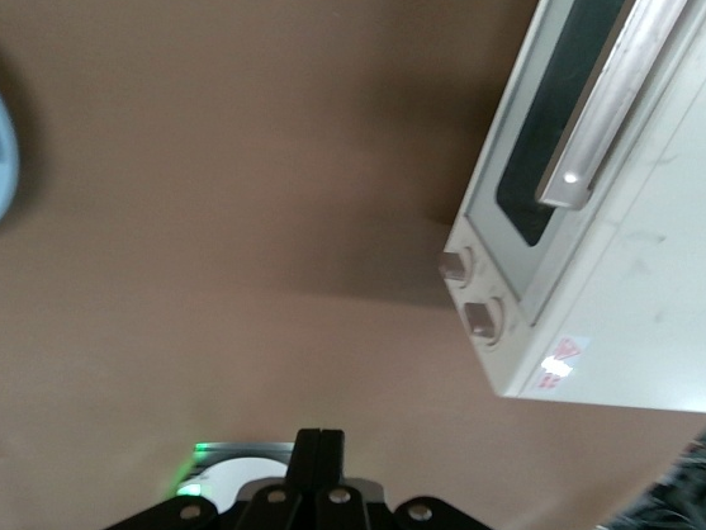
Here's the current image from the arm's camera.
depth margin the surface at (652,332) over the handle at (617,96) = 7.5cm
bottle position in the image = not in frame
